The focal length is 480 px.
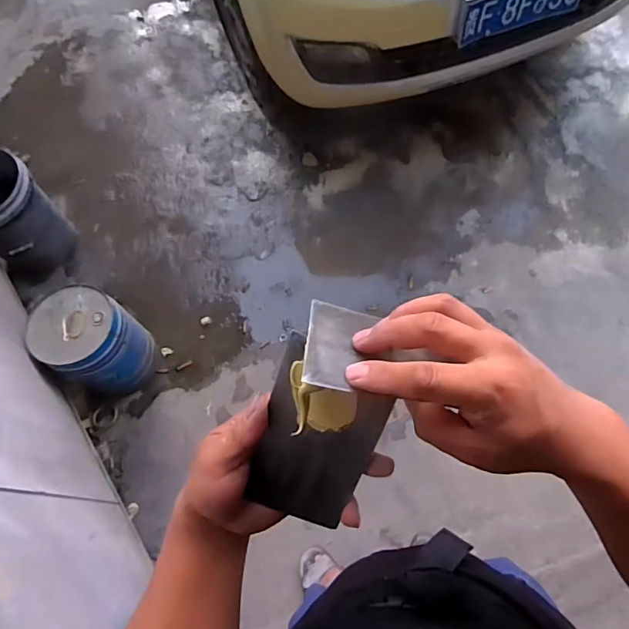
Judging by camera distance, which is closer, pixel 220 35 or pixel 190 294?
pixel 190 294

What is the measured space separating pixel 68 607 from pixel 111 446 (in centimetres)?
79.4

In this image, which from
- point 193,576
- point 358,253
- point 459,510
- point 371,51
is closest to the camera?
point 193,576

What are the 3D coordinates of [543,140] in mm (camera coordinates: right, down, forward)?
(998, -757, 2066)

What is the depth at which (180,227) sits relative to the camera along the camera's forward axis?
199.4 centimetres

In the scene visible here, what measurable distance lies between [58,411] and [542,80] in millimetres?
2405

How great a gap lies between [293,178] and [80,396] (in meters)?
1.196

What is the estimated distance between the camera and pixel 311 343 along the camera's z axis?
0.285 metres

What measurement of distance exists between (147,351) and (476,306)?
1.213 m

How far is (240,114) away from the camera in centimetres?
225.9

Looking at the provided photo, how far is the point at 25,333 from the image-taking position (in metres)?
1.429

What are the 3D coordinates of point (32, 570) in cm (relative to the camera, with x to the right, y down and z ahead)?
(-49.2, 44.8, 84.4)

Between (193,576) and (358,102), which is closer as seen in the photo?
(193,576)

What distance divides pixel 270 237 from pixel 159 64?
47.28 inches

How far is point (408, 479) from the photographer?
1.396 metres

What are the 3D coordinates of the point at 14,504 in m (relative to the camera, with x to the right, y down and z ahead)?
(-0.563, 0.358, 0.913)

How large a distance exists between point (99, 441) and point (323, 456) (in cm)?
156.8

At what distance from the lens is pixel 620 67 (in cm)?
222.8

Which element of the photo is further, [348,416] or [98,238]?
[98,238]

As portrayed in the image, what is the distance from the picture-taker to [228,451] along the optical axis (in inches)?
12.23

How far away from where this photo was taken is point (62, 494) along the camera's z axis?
42.75 inches

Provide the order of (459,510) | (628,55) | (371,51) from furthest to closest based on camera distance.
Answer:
(628,55) > (371,51) > (459,510)

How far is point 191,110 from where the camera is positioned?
7.431 feet
